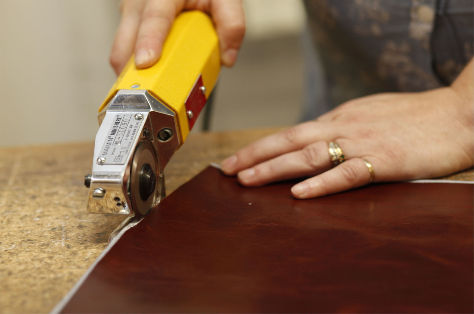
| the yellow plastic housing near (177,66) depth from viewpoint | 0.36m |
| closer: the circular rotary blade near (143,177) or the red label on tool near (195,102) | The circular rotary blade |
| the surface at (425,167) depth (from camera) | 0.37m |
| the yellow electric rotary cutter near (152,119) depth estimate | 0.32m |
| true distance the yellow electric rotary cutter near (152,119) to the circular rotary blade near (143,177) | 0.04m |
